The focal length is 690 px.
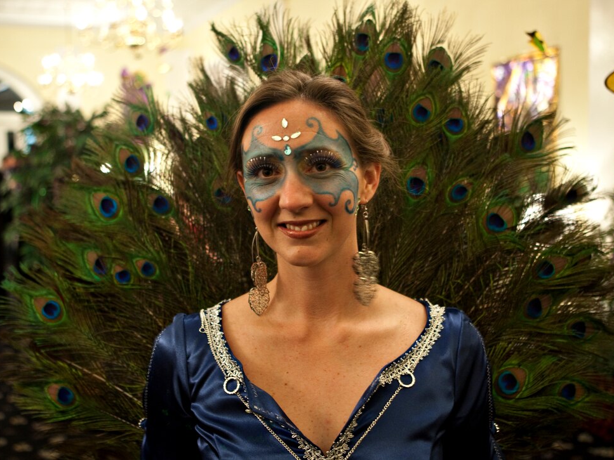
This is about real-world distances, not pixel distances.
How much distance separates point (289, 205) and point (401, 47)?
0.93 m

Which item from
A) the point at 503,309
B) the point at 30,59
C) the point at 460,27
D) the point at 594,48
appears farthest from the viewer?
the point at 30,59

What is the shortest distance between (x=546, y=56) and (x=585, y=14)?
327mm

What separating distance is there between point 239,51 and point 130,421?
1.08m

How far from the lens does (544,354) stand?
178 cm

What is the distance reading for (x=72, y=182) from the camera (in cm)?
203

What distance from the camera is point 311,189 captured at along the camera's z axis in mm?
1186

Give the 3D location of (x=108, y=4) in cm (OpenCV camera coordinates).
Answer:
(-201, -229, 696)

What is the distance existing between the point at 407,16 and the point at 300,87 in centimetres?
81

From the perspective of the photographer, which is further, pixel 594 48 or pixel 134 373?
pixel 594 48

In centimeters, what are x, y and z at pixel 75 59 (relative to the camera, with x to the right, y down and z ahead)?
(-295, -218, 876)

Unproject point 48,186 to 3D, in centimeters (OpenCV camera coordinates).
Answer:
(-194, -33, 515)

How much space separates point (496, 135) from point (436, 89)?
0.72ft

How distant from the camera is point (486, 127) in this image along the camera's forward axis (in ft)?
6.36

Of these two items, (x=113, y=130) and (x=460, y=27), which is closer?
(x=113, y=130)

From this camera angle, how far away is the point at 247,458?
47.4 inches

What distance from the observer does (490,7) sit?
4979 millimetres

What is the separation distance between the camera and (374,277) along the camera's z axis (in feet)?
4.23

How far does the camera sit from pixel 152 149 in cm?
201

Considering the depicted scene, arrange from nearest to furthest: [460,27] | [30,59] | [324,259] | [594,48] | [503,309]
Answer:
[324,259] → [503,309] → [594,48] → [460,27] → [30,59]

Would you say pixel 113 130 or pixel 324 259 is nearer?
pixel 324 259

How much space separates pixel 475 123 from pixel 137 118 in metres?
0.98

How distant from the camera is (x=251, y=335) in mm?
1308
